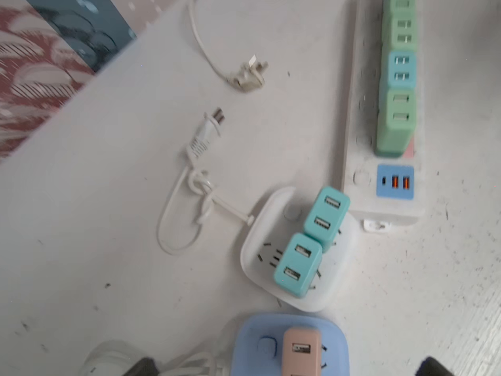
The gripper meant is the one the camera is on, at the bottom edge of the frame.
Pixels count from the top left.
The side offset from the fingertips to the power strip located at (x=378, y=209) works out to 4 inches to the right.
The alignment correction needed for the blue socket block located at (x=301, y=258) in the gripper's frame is 1 inch to the right and 1 inch down.
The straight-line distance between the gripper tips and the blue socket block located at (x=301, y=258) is 4 inches.
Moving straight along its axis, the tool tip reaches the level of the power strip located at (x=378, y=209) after 6 inches.
